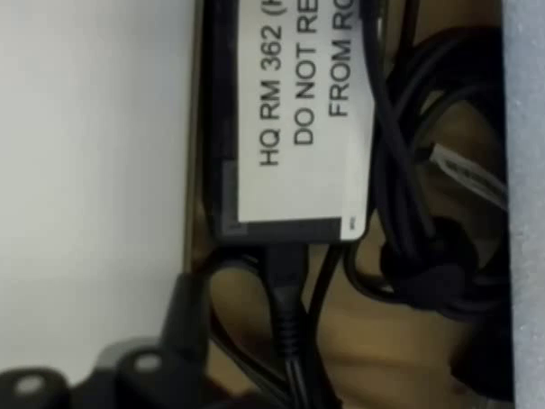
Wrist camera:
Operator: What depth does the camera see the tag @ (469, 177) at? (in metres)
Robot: about 0.217 metres
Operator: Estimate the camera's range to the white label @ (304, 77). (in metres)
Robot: about 0.190 metres
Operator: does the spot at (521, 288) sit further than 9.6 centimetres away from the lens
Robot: yes
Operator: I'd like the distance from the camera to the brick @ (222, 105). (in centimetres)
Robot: about 19.0 centimetres
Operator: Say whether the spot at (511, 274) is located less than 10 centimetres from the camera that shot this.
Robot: no
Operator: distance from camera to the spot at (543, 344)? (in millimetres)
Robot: about 208 millimetres
